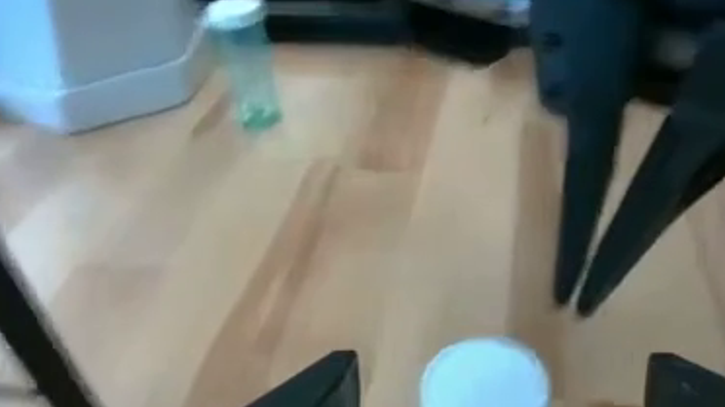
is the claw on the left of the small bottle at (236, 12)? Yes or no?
no
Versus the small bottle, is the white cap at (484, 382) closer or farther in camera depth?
closer
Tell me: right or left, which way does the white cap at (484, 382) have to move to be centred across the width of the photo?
left
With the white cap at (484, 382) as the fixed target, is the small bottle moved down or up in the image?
down
